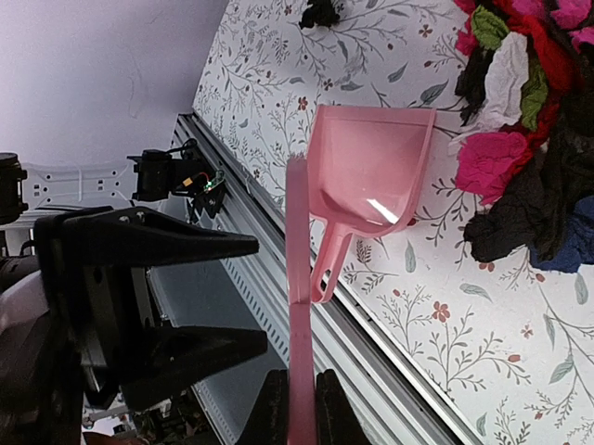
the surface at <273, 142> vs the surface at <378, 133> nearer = the surface at <378, 133>
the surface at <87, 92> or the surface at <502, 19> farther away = the surface at <87, 92>
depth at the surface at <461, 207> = 9.4 inches
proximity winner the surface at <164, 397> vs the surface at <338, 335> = the surface at <164, 397>
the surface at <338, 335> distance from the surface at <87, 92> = 26.6 inches
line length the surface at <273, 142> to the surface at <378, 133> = 6.8 inches
